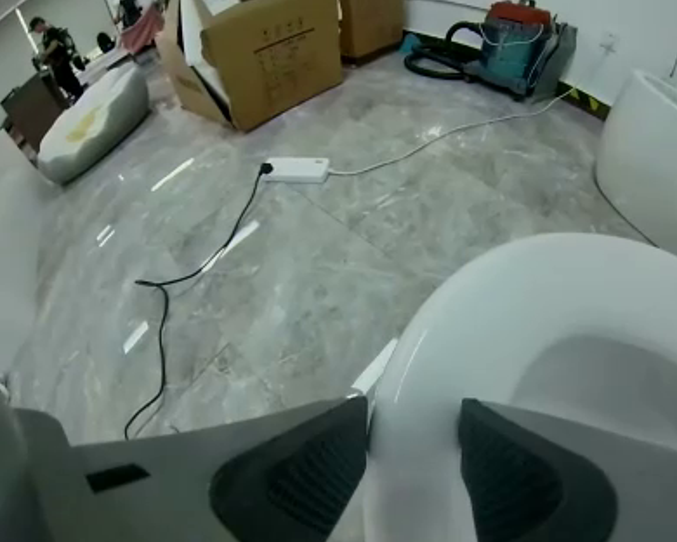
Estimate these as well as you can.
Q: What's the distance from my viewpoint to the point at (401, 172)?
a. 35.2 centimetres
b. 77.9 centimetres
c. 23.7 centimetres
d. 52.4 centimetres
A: b.
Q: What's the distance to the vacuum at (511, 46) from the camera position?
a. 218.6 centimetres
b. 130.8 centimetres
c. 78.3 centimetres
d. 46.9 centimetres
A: c.
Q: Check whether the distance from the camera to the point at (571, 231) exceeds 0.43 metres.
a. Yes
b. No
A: a.
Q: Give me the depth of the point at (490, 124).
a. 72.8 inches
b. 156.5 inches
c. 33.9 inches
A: c.
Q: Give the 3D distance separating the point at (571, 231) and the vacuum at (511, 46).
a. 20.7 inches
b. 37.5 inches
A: b.
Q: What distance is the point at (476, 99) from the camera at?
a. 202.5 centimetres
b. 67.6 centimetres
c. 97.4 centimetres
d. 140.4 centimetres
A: c.
